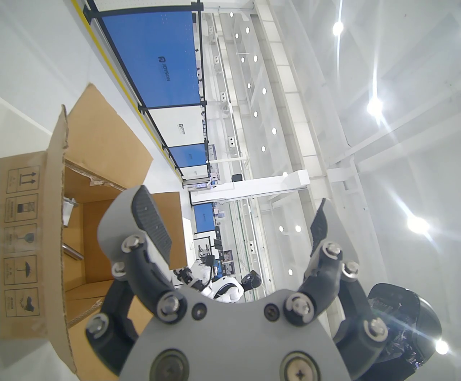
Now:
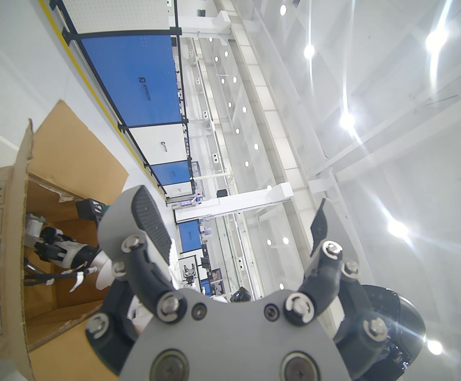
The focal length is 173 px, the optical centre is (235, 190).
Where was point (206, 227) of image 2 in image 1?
[220, 210]
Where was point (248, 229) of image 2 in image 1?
[261, 215]
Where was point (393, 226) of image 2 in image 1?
[412, 221]
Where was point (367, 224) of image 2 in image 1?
[386, 218]
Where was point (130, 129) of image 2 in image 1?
[149, 110]
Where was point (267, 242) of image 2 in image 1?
[279, 228]
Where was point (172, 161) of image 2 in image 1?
[189, 143]
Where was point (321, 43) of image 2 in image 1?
[351, 21]
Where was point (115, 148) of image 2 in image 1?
[135, 129]
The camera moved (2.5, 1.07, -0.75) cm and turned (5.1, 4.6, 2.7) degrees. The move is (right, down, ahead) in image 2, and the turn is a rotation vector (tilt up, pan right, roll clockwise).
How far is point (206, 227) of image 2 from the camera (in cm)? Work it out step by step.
Same point in image 1: (220, 210)
Lens distortion: small
With the camera's turn undone = (220, 210) rotated by (-5.1, -4.6, -2.7) degrees = (207, 227)
Shift in x = 207 - 206 = 1 px, too small to triangulate
Depth ≈ 758.8 cm
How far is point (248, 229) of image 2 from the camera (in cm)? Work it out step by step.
Same point in image 1: (261, 215)
Lens distortion: small
With the camera's turn undone = (261, 215) rotated by (-5.1, -4.6, -2.7) degrees = (249, 230)
Shift in x = 249 - 248 = 1 px, too small to triangulate
Depth ≈ 762.8 cm
